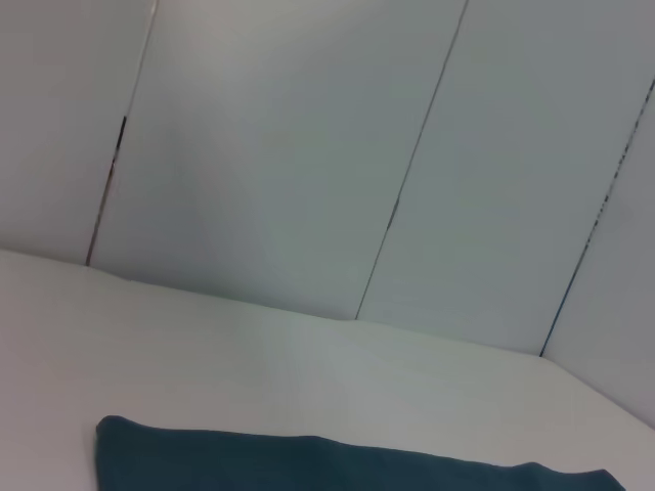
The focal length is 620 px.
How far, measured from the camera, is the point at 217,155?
80.9 cm

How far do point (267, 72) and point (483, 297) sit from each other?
1.632 ft

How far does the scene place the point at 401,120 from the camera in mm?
880

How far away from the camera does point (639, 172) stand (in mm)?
1000

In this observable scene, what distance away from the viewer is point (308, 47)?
0.808m

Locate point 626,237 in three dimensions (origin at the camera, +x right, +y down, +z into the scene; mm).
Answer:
(484, -19, 996)

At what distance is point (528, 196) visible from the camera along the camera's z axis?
3.242 feet

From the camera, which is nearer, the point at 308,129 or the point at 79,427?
the point at 79,427

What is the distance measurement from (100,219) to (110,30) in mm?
226

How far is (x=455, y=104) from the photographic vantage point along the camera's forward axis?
90.1cm

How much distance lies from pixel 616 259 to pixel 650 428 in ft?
0.863

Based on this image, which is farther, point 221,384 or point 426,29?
point 426,29

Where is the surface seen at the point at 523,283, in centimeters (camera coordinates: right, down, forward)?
(33.4, 5.6, 103.2)

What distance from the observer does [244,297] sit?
87.3 cm

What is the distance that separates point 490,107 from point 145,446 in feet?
2.290

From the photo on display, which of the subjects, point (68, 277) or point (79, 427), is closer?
point (79, 427)

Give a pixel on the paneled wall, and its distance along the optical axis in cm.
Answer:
[307, 152], 84.8 cm

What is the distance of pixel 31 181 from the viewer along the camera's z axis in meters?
0.747
